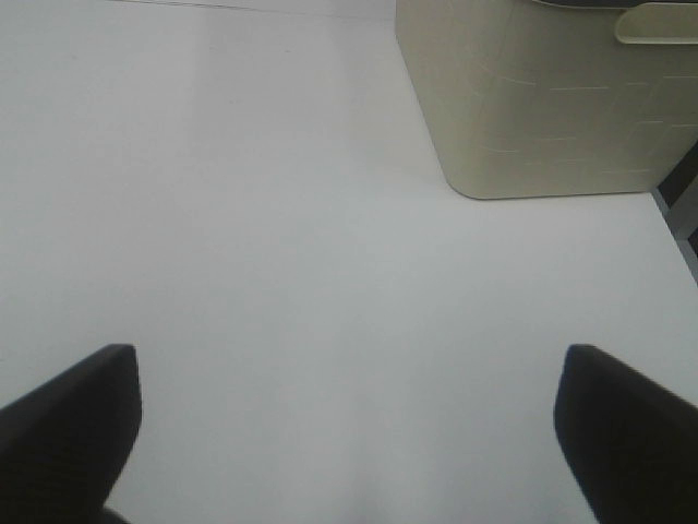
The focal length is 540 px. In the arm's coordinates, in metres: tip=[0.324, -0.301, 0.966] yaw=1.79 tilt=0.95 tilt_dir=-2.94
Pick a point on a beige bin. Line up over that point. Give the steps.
Beige bin: pixel (544, 99)
Going straight down, the gripper lands: below the picture
Error right in the picture ≈ 0.152 m
Error up in the picture ≈ 0.268 m
Picture right, in the arm's axes = (cos(yaw), sin(yaw)) = (cos(1.79), sin(1.79)) = (-0.217, 0.976)
Picture up, in the arm's axes = (-sin(yaw), cos(yaw)) = (-0.976, -0.217)
Move = error right × picture right + error up × picture up = 0.152 × (-0.217, 0.976) + 0.268 × (-0.976, -0.217) = (-0.295, 0.090) m
Target = tip + move = (0.324, -0.301) + (-0.295, 0.090) = (0.029, -0.211) m
Length of the move = √((-0.295)² + 0.090²) = 0.308 m
Lined up to begin with (within 0.02 m)? 0.308 ≥ 0.02, so no
